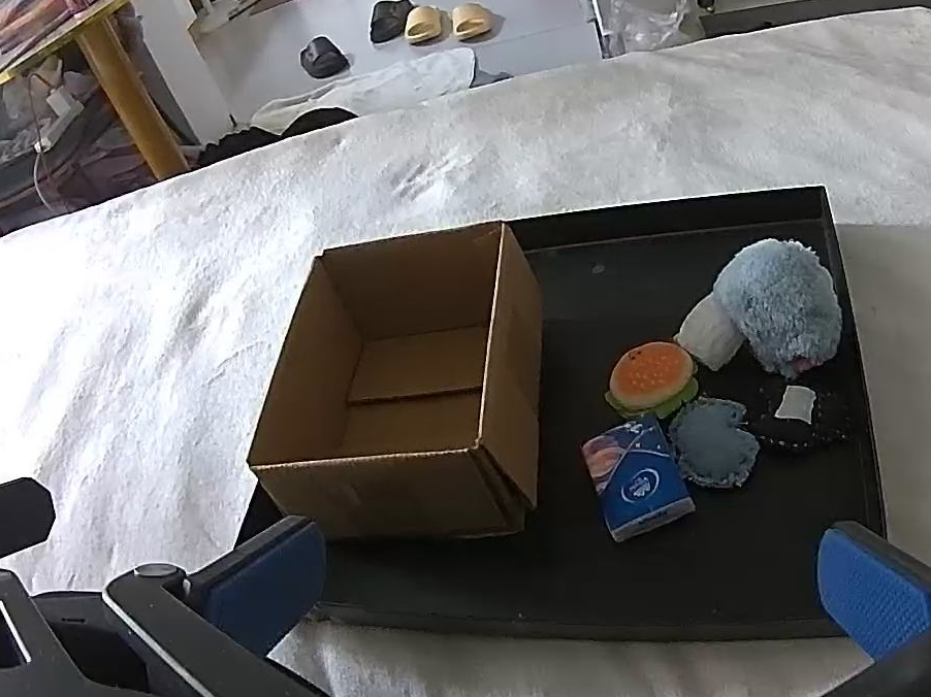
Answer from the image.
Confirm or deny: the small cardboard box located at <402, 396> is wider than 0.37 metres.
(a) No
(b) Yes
a
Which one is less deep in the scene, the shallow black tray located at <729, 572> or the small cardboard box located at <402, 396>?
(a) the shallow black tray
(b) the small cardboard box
a
